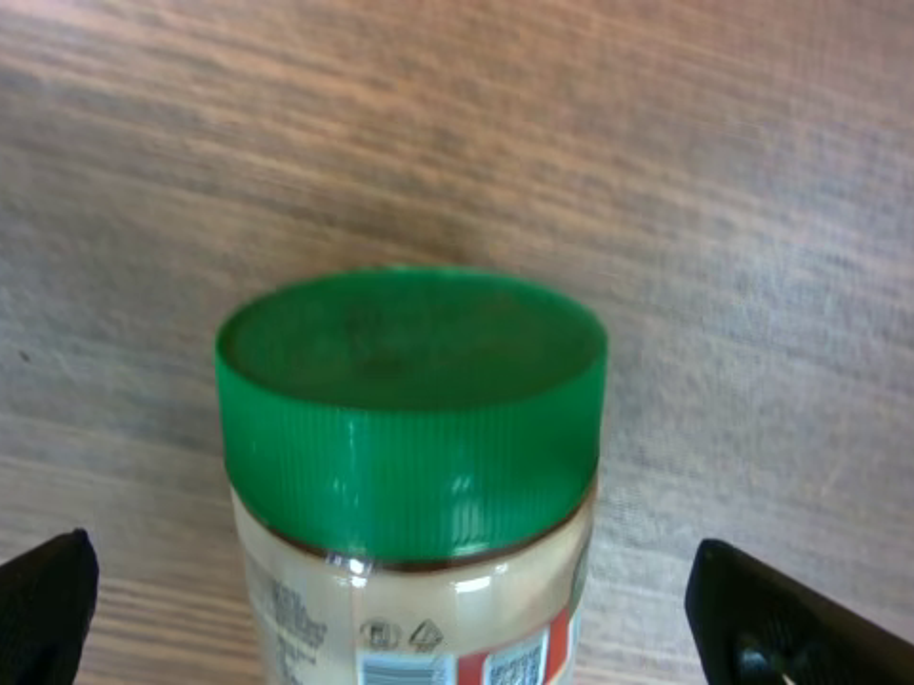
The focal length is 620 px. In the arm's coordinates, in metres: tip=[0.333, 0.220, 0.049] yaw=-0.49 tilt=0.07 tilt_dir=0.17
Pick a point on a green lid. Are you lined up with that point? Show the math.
Green lid: at (387, 436)
Going straight down, the gripper lands at: (391, 567)
Offset right in the image ~ 0.000 m
Offset up in the image ~ 0.026 m
Image right, in the arm's axes = (cos(yaw), sin(yaw)) = (cos(-0.49), sin(-0.49)) = (0.882, -0.471)
Image up, in the arm's axes = (-sin(yaw), cos(yaw)) = (0.471, 0.882)
Move = offset right * image right + offset up * image up = 0.000 * (0.882, -0.471) + 0.026 * (0.471, 0.882) = (0.012, 0.023) m
Goal = tip + move = (0.333, 0.220) + (0.012, 0.023) = (0.345, 0.243) m
Length of the move = sqrt(0.012**2 + 0.023**2) = 0.026 m
Lined up (within 0.02 m)? 0.026 >= 0.02, so no
